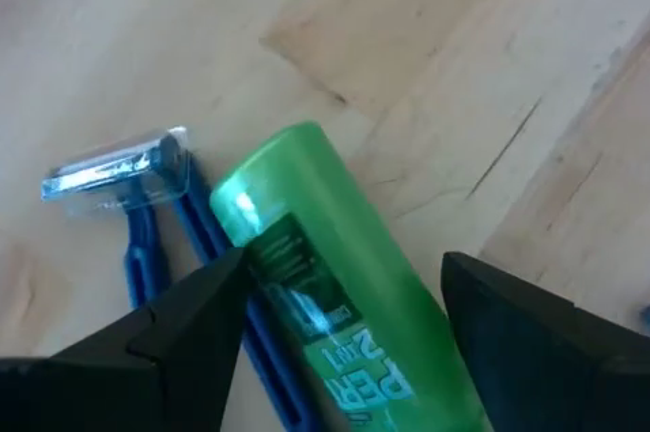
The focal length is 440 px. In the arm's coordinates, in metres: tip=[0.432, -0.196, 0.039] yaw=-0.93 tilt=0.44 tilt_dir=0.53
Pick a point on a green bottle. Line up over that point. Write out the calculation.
Green bottle: at (336, 302)
Going straight down, the gripper lands at: (346, 268)
Gap right in the image ~ -0.004 m
Gap up in the image ~ -0.007 m
Image right, in the arm's axes = (cos(yaw), sin(yaw)) = (cos(-0.93), sin(-0.93)) = (0.598, -0.802)
Image up, in the arm's axes = (-sin(yaw), cos(yaw)) = (0.802, 0.598)
Move = gap right * image right + gap up * image up = -0.004 * (0.598, -0.802) + (-0.007) * (0.802, 0.598) = (-0.008, -0.001) m
New position = tip + move = (0.432, -0.196) + (-0.008, -0.001) = (0.424, -0.197) m
Length of the move = sqrt((-0.008)**2 + (-0.001)**2) = 0.008 m
Already lined up (within 0.02 m)? 0.008 < 0.02, so yes
